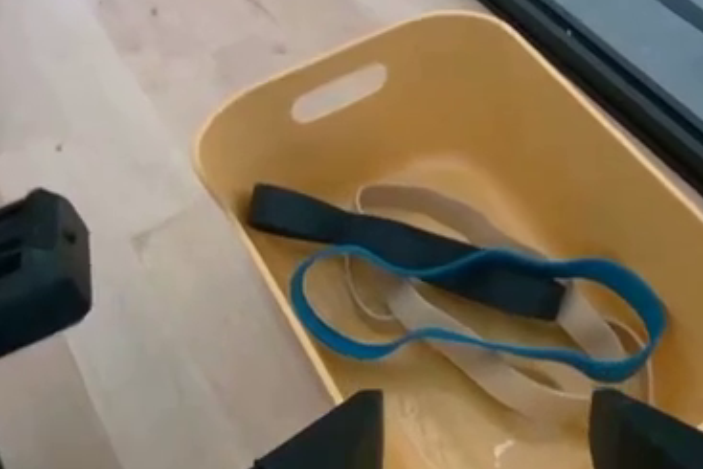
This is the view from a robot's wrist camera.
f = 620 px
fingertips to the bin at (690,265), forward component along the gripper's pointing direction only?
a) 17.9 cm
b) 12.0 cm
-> b
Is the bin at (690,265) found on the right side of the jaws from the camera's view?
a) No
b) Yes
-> b
